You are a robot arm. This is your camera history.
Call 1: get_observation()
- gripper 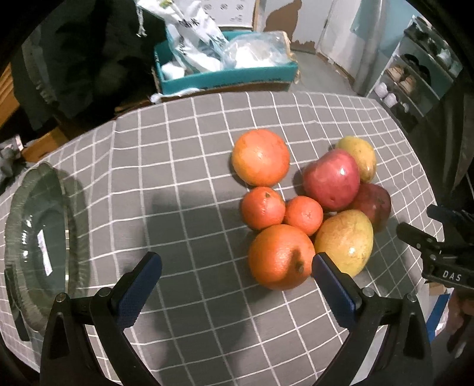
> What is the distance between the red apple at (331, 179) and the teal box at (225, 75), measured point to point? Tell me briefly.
Looks like 12.8 in.
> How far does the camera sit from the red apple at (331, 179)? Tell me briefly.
Around 6.7 in.
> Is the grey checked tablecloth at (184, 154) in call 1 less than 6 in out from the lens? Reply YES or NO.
NO
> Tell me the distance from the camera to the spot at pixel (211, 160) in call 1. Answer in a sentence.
The depth is 8.8 in.
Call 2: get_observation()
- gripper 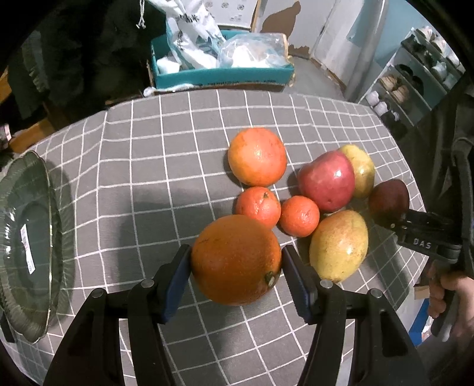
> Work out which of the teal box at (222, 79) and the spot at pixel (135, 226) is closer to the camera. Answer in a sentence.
The spot at pixel (135, 226) is in front.
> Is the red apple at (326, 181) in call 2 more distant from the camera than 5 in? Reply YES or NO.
YES
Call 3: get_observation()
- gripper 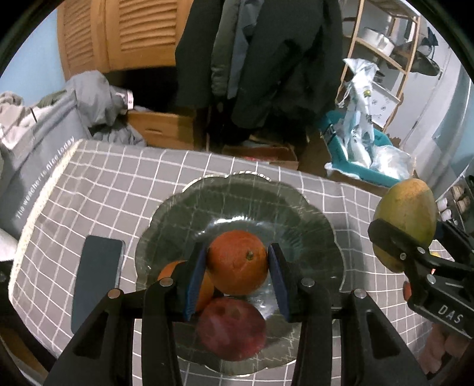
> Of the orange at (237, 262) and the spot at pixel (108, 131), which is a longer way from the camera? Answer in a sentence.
The spot at pixel (108, 131) is further away.
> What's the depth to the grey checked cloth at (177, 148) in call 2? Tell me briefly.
Roughly 8.1 in from the viewpoint.
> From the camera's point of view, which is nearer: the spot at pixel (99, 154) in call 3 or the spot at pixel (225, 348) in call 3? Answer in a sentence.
The spot at pixel (225, 348) in call 3 is in front.
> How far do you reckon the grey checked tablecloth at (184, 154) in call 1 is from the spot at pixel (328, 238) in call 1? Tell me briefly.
About 7.5 in.
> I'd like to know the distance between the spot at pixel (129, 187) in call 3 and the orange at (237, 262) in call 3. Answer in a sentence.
It comes to 9.9 in.
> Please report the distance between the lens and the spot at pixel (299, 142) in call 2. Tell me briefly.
Roughly 10.2 in.
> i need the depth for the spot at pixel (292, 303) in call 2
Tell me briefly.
6.6 in.
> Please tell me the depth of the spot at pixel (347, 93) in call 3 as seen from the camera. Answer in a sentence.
I'd estimate 13.4 in.
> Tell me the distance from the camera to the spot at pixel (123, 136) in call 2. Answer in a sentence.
The depth is 7.3 in.
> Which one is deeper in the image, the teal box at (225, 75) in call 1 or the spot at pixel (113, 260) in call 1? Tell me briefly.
The teal box at (225, 75) in call 1.
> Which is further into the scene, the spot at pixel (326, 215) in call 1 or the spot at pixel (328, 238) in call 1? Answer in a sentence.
The spot at pixel (326, 215) in call 1 is the farther one.
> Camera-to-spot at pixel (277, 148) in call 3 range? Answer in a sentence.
It's about 27.7 in away.
